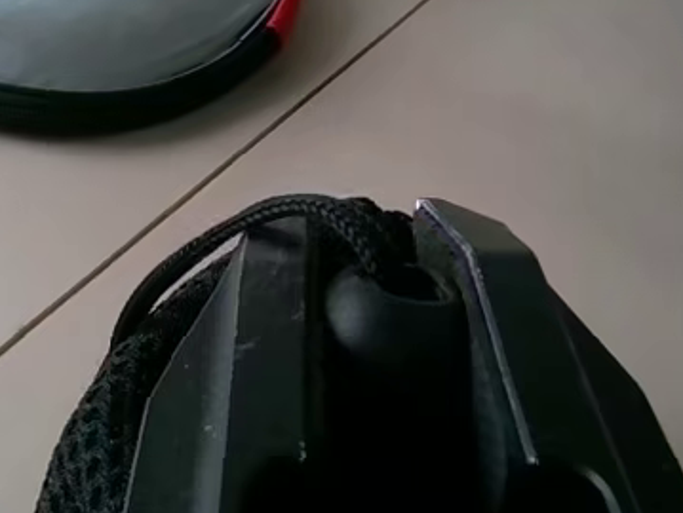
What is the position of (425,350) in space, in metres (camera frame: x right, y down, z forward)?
(0.007, 0.008, 0.070)

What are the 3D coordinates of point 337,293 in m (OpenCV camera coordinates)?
(-0.001, 0.004, 0.075)

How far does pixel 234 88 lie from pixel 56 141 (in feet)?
0.23

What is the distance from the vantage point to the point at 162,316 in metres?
0.10

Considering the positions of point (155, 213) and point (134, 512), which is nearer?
point (134, 512)

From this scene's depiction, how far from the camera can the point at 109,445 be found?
86mm

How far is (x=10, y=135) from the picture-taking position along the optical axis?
0.814 ft

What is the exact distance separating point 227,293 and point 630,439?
0.127 ft

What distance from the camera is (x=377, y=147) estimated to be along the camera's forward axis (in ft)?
0.88

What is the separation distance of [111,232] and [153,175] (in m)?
0.03

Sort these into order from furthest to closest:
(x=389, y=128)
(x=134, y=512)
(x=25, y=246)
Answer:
1. (x=389, y=128)
2. (x=25, y=246)
3. (x=134, y=512)

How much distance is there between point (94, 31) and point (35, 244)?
0.324 ft

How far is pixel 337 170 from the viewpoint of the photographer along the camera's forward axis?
25.6cm

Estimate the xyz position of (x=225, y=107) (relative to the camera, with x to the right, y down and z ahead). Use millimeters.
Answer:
(-43, -55, 274)

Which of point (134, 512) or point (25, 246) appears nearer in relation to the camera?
point (134, 512)

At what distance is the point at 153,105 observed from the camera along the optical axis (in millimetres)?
259

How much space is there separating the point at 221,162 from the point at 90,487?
0.18m

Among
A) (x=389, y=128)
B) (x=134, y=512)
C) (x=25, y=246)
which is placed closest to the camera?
(x=134, y=512)

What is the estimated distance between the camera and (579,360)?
2.72 inches

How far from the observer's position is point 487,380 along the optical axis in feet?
0.22

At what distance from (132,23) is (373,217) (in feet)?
0.74

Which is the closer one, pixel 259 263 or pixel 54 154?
pixel 259 263

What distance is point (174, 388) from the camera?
0.07 m
